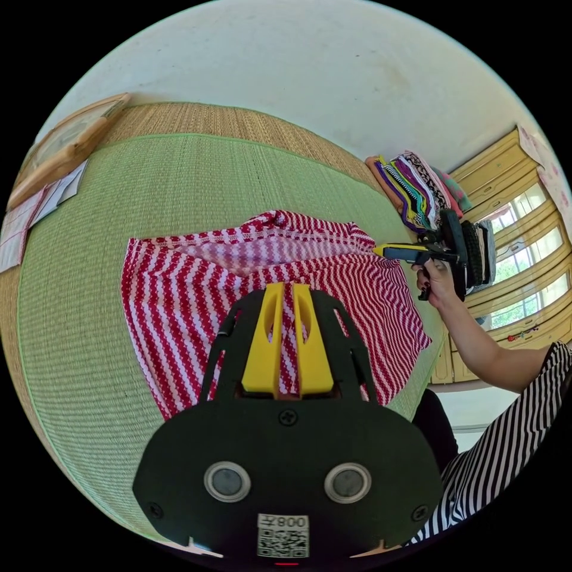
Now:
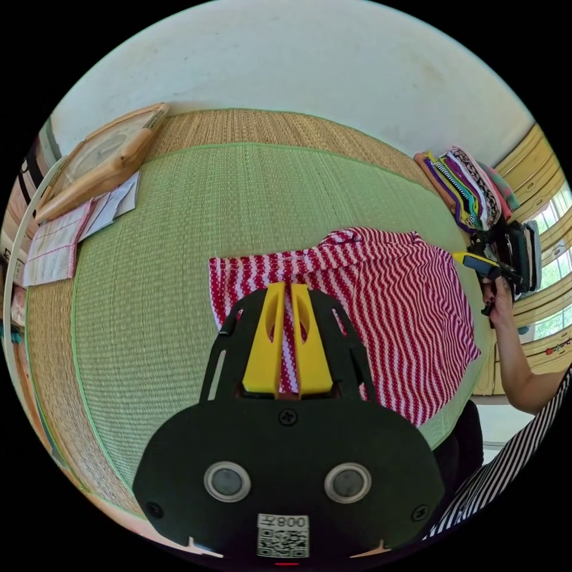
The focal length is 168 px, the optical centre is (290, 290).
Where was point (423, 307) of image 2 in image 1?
[359, 294]
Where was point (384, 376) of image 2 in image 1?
hidden
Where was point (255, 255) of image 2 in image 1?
[172, 236]
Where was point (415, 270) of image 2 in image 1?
[349, 257]
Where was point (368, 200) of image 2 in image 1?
[303, 191]
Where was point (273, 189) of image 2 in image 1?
[203, 175]
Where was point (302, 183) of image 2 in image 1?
[234, 171]
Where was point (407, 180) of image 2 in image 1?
[352, 179]
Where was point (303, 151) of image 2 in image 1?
[244, 143]
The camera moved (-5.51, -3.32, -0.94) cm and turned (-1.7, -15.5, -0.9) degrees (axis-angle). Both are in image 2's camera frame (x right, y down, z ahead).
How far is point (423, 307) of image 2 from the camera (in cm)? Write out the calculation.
In image 1: (359, 294)
Lens distortion: too large to triangulate
Depth by eye ≈ 27.5 cm
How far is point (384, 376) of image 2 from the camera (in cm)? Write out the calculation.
In image 1: hidden, so can't triangulate
Depth by eye ≈ 21.8 cm
